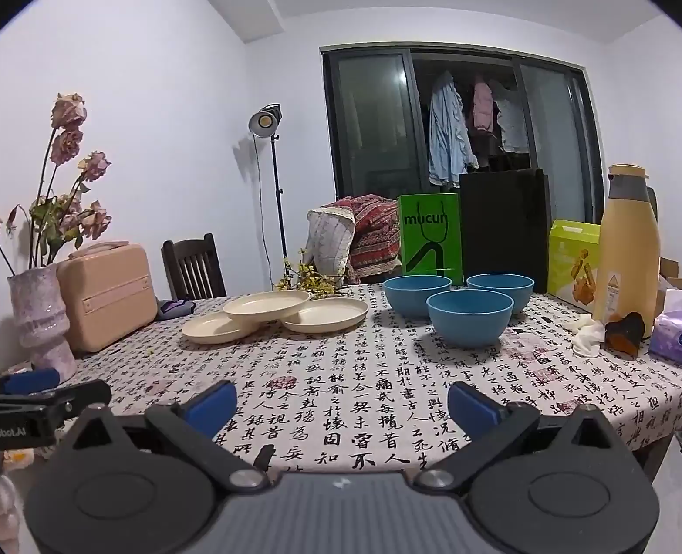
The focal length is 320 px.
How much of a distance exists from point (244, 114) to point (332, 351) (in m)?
2.218

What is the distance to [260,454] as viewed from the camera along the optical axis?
0.969 ft

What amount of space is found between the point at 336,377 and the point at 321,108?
223.9 centimetres

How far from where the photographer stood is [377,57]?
217.0 centimetres

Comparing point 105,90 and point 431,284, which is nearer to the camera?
point 431,284

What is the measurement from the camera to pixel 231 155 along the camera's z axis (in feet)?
6.443

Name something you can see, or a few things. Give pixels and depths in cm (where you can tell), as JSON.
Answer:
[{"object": "table", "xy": [342, 385], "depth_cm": 43.3}, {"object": "bench", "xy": [386, 385], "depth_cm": 42.2}, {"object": "cream plates", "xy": [266, 302]}, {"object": "blue bowls", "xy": [470, 316], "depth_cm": 45.1}]

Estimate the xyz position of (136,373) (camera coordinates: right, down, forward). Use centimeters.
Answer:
(-39.1, 17.5, 51.0)

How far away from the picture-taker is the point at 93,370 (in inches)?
20.81

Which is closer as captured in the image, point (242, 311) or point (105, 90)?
point (242, 311)

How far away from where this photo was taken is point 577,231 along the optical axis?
24.03 inches

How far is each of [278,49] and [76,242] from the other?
93.96 inches

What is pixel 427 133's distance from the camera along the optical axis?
278.4 cm

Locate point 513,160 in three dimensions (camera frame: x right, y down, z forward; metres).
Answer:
(1.800, -1.273, 2.916)

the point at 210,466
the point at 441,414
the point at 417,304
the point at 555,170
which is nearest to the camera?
the point at 210,466

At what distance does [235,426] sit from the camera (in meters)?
0.349

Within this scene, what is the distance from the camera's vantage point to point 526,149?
275.4cm

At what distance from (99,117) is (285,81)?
1.695 m
